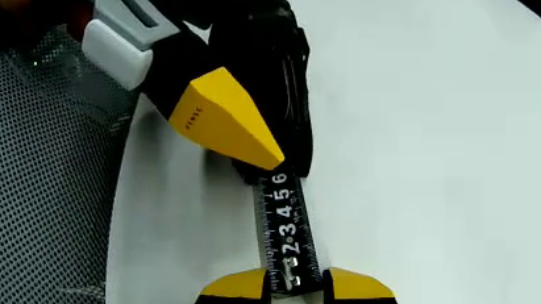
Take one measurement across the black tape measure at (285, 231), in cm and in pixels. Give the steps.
True size ≈ 2.4 cm
Edges: (261, 237), (309, 227)
Size in the image = √((309 - 261)² + (237 - 227)²) = 49 px
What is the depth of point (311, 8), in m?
0.293
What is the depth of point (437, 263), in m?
0.120
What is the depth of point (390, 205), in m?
0.145
